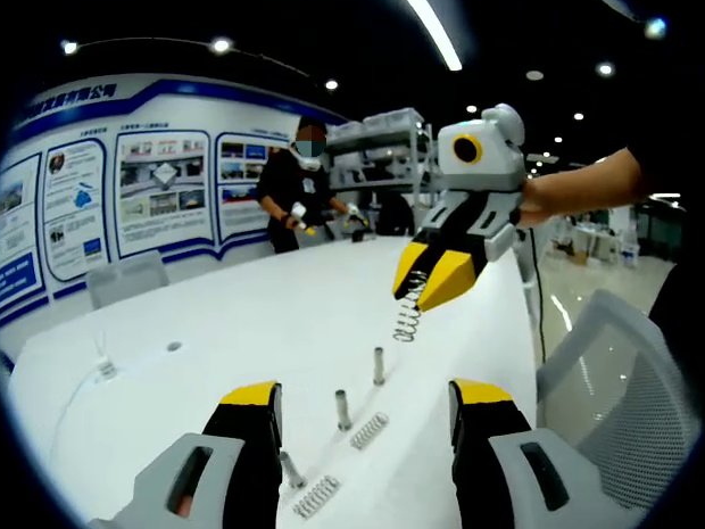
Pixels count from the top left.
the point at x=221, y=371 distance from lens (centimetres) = 32.3
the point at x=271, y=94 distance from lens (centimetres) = 219.3
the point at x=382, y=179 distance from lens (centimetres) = 237.8
